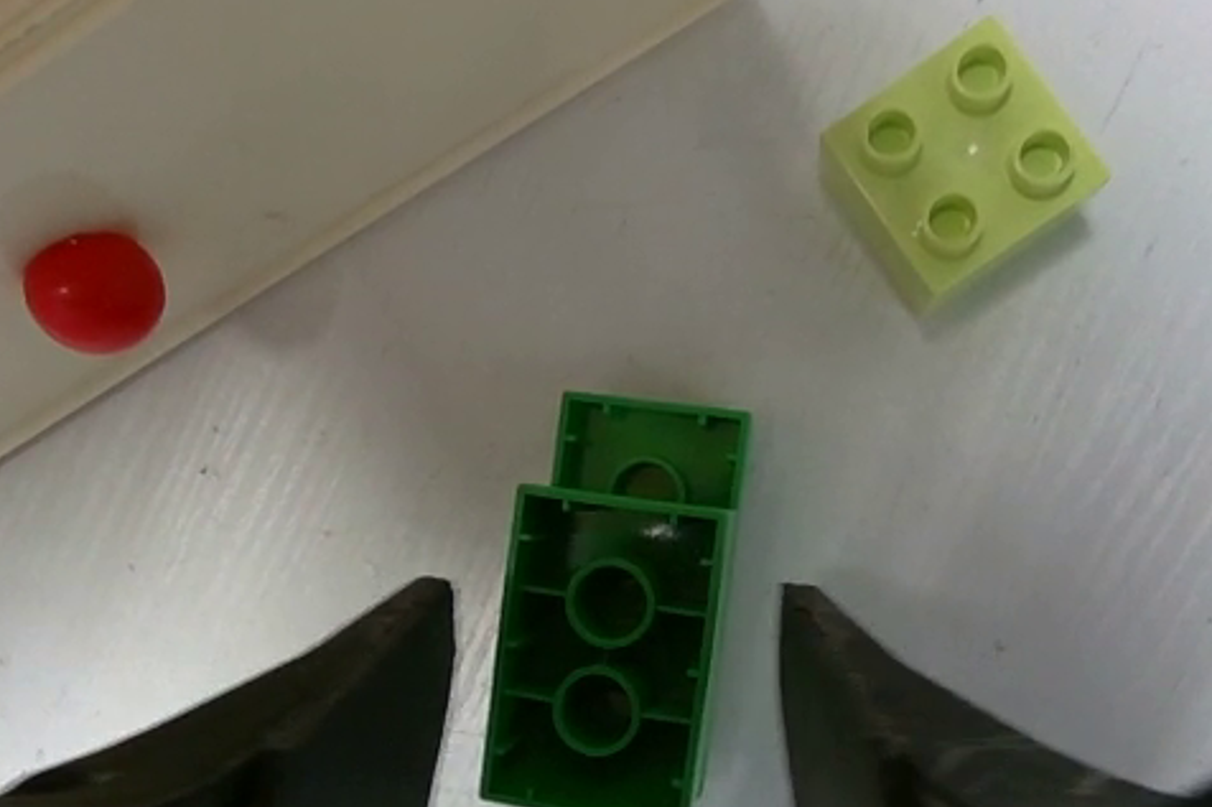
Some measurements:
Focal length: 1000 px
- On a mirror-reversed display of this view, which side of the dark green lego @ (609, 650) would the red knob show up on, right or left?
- Right.
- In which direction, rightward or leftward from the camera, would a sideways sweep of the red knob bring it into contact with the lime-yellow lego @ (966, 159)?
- Rightward.
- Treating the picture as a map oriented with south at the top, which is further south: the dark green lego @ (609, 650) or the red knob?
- The red knob.
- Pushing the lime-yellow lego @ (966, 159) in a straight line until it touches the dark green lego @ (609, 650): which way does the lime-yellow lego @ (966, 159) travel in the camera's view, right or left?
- Left.
